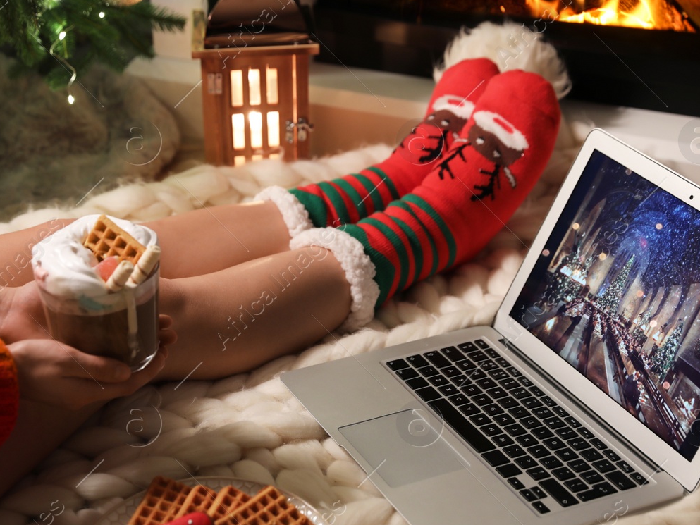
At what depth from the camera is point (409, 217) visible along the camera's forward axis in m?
1.13

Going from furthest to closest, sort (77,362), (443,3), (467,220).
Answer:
(443,3)
(467,220)
(77,362)

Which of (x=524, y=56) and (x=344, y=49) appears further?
(x=344, y=49)

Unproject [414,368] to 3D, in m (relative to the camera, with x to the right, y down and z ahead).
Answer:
(0.06, 0.11, 0.95)

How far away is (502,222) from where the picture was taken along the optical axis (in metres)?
1.23

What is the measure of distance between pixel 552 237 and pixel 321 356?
270 mm

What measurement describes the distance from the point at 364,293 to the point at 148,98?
734 mm

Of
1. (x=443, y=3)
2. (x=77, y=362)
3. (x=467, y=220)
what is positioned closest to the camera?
(x=77, y=362)

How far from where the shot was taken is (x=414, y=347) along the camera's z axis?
0.99m

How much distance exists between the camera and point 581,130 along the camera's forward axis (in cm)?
135

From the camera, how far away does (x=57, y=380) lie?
73cm

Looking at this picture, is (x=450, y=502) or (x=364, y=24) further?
(x=364, y=24)

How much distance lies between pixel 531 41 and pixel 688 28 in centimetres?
25

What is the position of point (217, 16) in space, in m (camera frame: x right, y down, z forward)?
(-0.18, -0.34, 1.30)

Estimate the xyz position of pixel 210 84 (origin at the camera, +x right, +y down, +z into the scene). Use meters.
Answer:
(-0.20, -0.26, 1.35)

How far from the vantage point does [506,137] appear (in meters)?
1.23

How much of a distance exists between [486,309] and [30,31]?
0.71 metres

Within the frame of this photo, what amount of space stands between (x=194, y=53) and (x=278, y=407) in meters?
0.61

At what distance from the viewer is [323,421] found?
2.91 ft

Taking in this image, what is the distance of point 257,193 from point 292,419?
0.50m

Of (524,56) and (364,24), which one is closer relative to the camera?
(524,56)

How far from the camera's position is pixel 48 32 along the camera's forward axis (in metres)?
1.33

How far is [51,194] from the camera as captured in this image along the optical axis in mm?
1470
